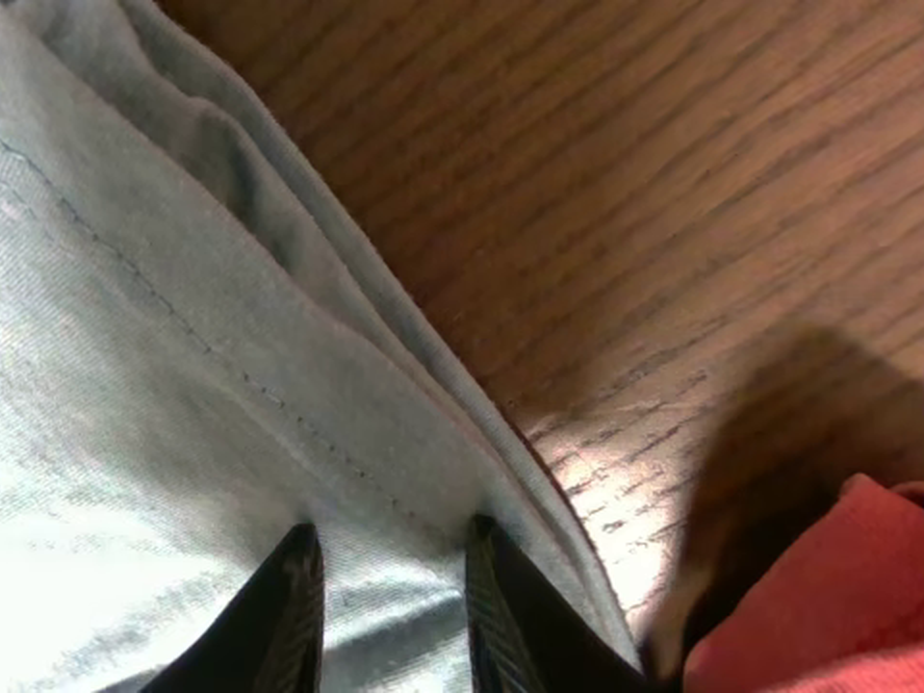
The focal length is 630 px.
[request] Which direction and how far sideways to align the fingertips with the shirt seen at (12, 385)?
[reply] left 55 mm
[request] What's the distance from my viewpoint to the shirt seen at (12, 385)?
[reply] approximately 90 mm
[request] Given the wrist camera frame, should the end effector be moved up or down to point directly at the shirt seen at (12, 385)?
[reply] up
